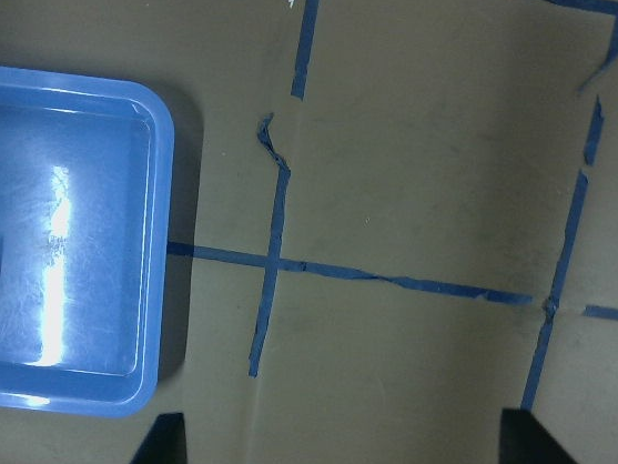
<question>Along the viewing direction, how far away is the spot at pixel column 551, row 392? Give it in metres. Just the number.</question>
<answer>0.448</answer>
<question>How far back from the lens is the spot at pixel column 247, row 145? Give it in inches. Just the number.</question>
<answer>16.1</answer>
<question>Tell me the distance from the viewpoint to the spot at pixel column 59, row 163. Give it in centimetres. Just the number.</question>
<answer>40.8</answer>
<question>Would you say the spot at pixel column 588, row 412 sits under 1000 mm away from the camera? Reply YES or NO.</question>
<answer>YES</answer>
